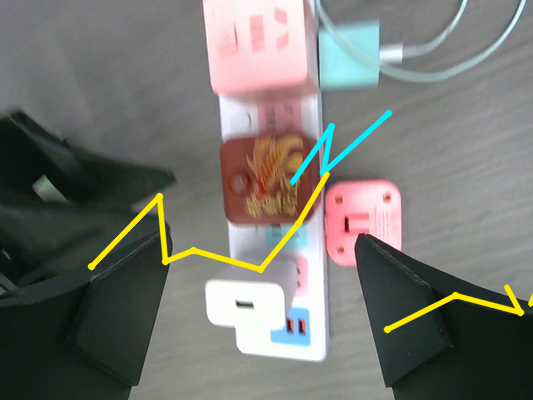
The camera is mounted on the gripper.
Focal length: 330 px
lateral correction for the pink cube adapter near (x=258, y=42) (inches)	0.1 left
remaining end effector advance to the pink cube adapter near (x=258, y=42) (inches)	4.1
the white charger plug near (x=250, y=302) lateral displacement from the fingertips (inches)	0.3 left
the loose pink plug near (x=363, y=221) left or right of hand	right
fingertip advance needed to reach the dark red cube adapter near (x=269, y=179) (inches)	2.0
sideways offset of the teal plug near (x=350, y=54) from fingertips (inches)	2.4 right
